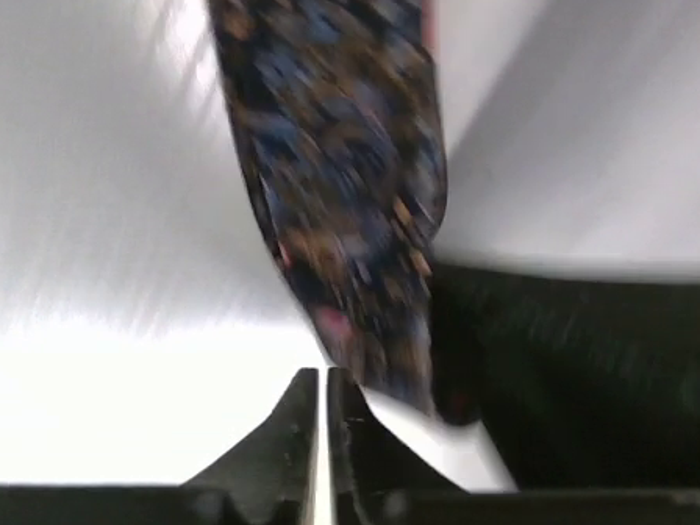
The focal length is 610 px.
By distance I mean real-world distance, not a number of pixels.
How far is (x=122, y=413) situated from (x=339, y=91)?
101mm

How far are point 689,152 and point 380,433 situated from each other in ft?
0.540

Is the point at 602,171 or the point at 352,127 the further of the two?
the point at 602,171

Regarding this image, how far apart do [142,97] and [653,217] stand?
184mm

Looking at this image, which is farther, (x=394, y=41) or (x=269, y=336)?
(x=269, y=336)

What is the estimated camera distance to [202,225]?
0.440ft

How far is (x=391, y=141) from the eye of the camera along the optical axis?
13.1cm

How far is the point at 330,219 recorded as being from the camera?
0.137 meters

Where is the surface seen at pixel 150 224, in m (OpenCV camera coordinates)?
(-0.042, -0.008, 0.128)

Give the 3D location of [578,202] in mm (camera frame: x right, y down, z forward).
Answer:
(71, -19, 195)

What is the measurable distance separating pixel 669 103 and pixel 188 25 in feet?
0.477

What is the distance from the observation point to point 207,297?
5.83 inches

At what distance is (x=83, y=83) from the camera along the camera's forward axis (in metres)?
0.105

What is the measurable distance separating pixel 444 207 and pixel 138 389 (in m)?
0.094

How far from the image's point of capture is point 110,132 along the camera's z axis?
0.112 meters

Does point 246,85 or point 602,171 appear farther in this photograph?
point 602,171

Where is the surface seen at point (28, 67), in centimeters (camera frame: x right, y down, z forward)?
(-5.3, -3.2, 10.0)

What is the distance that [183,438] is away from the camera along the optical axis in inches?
7.01

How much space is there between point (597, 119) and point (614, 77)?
0.012 meters

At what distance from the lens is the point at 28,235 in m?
0.117

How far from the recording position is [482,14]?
0.136m
